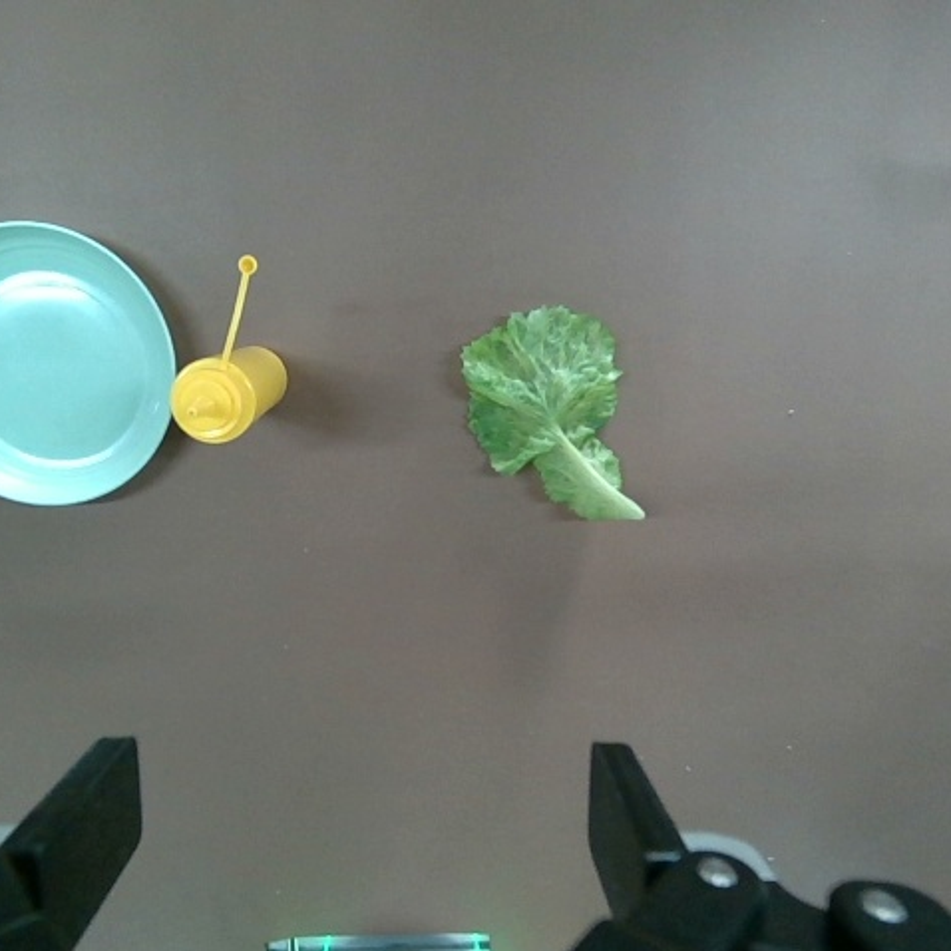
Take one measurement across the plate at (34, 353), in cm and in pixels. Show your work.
Physical size ≈ 19.8 cm
Opposite edges: (34, 223), (34, 504)
Apparent size = 504 − 223 = 281 px
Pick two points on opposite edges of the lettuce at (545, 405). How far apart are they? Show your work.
Physical size ≈ 13.8 cm
Opposite edges: (530, 313), (561, 501)
Apparent size = √((561 − 530)² + (501 − 313)²) = 191 px
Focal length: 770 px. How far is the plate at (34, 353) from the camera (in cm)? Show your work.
Distance from the camera = focal length × physical size ÷ apparent size = 770 × 19.8 ÷ 281 = 54.3 cm
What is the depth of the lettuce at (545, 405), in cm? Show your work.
Distance from the camera = focal length × physical size ÷ apparent size = 770 × 13.8 ÷ 191 = 55.6 cm
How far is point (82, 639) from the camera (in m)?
0.61
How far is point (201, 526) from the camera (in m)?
0.59
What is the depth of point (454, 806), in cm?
64.7
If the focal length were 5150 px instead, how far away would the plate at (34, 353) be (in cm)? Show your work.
Distance from the camera = focal length × physical size ÷ apparent size = 5150 × 19.8 ÷ 281 = 362.9 cm
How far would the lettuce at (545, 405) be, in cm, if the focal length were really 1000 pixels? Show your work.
Distance from the camera = focal length × physical size ÷ apparent size = 1000 × 13.8 ÷ 191 = 72.3 cm
